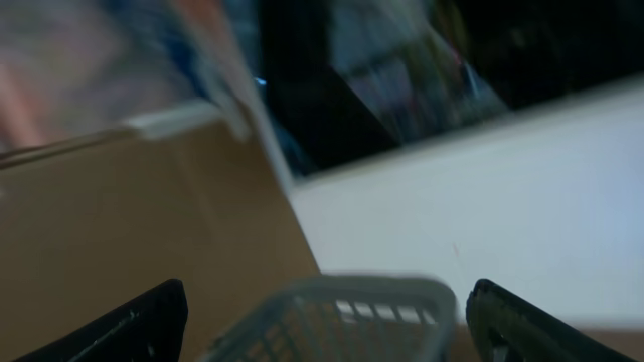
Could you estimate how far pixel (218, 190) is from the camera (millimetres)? 636mm
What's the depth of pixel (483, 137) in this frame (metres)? 0.564m
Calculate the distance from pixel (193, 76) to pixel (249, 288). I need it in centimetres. 43.4cm
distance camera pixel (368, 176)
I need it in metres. 0.693m
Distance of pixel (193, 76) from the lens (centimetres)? 64.5cm
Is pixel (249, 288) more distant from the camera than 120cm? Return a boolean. False
